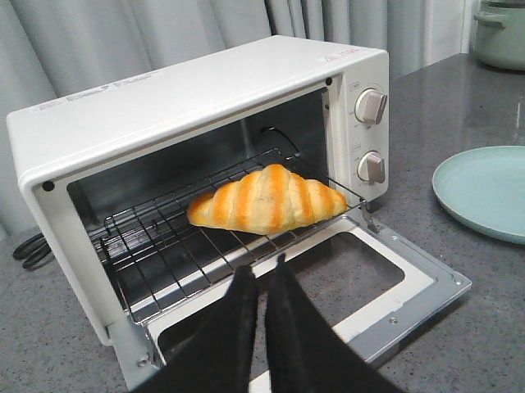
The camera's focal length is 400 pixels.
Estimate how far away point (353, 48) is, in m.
0.437
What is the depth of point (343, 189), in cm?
46.2
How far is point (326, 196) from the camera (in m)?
0.388
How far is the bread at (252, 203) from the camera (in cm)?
39.7
